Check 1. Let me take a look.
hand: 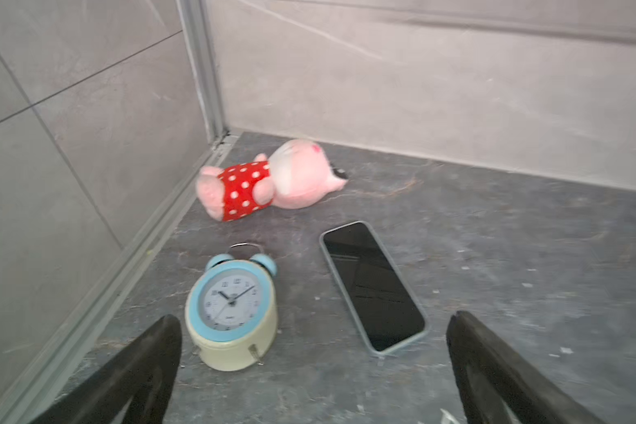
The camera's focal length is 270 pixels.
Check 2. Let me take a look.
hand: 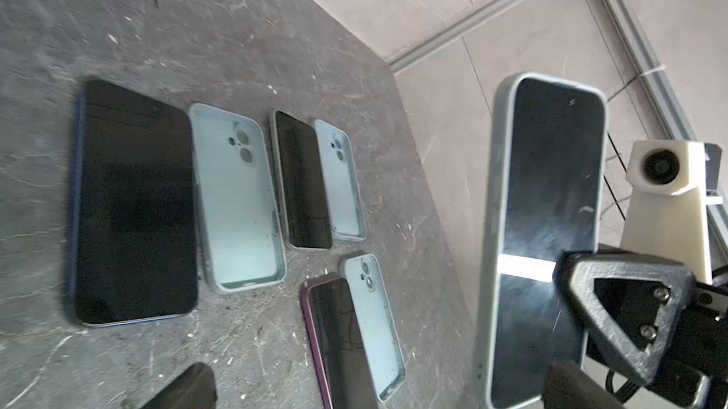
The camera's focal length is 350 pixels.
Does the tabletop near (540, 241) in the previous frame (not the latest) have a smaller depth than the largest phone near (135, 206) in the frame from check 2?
No.
